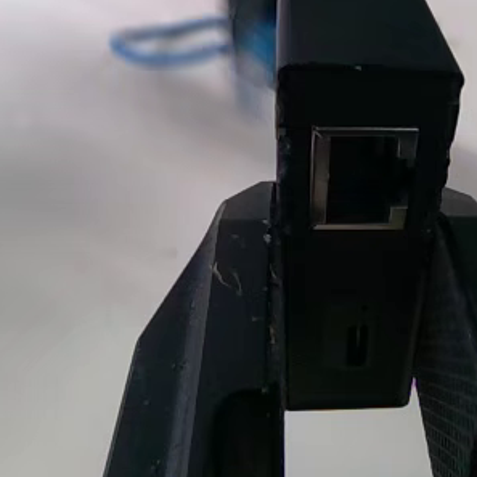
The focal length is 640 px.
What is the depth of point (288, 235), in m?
0.08
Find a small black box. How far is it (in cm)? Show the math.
Pixel: (357, 166)
Edges: (278, 173), (445, 173)
Apparent size = 445 - 278 = 167 px
Physical size ≈ 2.0 cm
Depth = focal length · physical size / apparent size = 640 · 2.0 / 167 = 7.7 cm
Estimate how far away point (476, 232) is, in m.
0.08
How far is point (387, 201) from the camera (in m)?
0.07
